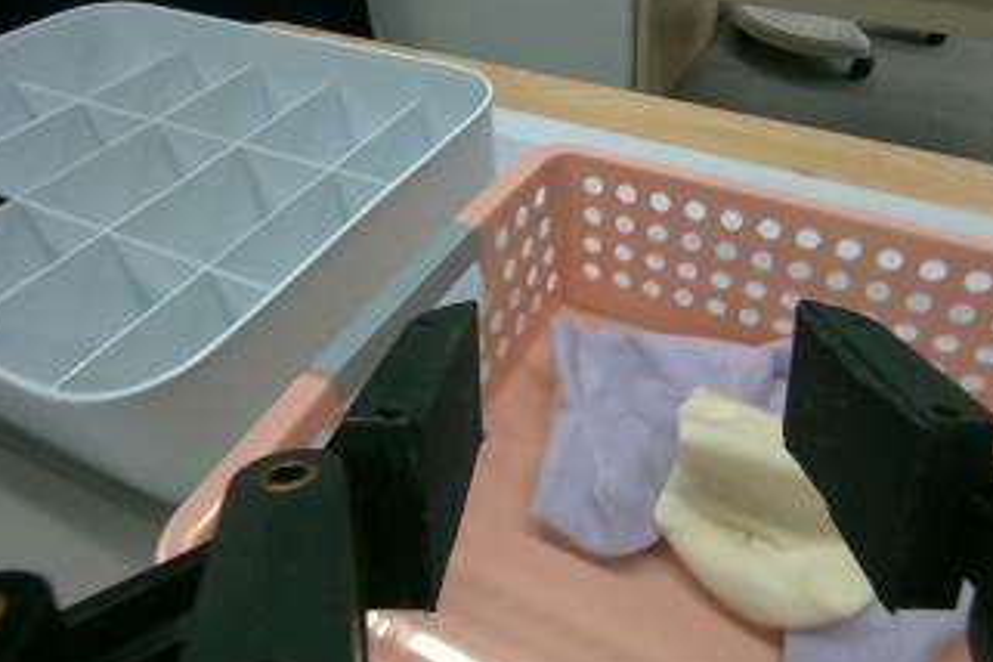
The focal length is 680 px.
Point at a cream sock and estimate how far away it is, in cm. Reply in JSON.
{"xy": [762, 508], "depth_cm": 22.8}
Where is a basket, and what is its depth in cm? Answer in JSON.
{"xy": [855, 218], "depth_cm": 24.3}
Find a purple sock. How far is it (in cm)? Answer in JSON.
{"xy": [607, 416], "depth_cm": 25.7}
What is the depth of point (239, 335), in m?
0.219
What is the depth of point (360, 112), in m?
0.397
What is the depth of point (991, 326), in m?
0.244
